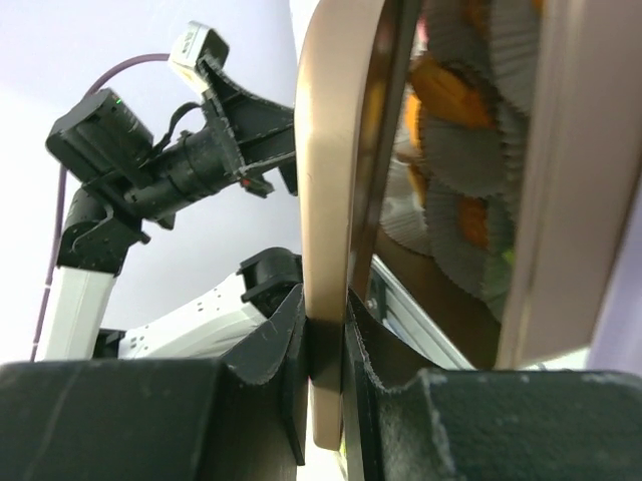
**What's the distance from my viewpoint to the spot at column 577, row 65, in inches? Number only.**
5.2

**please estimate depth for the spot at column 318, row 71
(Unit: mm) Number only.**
76

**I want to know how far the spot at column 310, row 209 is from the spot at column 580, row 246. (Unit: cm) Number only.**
12.7

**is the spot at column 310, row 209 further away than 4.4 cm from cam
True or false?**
true

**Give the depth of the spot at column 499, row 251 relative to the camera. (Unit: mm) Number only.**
202

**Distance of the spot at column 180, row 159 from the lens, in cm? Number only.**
35.4

